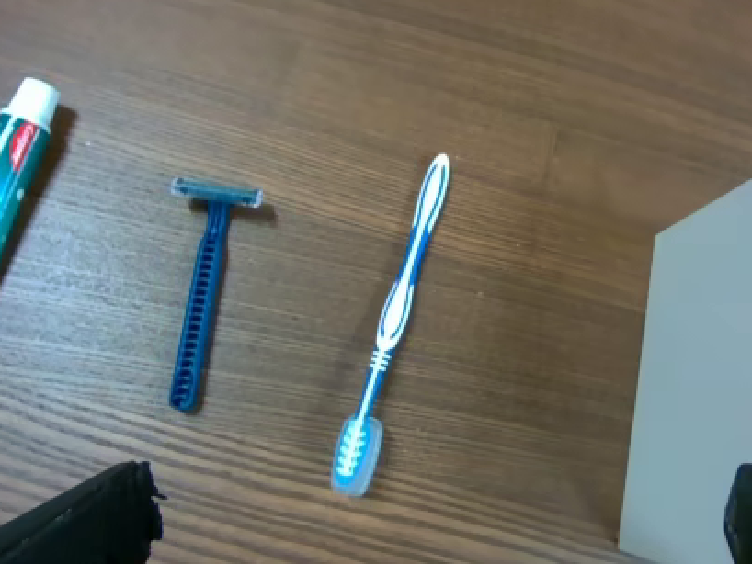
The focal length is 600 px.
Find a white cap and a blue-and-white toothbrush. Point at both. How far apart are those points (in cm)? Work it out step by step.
White cap: pixel (35, 96), depth ≈ 28.5 cm
Blue-and-white toothbrush: pixel (359, 443), depth ≈ 27.6 cm
Gap in the image plane ≈ 22.8 cm
Depth gap = 28.5 - 27.6 = 0.9 cm
Distance = √(gap in the image plane² + depth gap²) = √(22.8² + 0.9²) = 22.8 cm
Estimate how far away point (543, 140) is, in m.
0.366
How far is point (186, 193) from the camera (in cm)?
29.6
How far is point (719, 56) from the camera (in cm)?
41.7
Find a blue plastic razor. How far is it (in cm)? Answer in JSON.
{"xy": [225, 197], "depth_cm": 29.8}
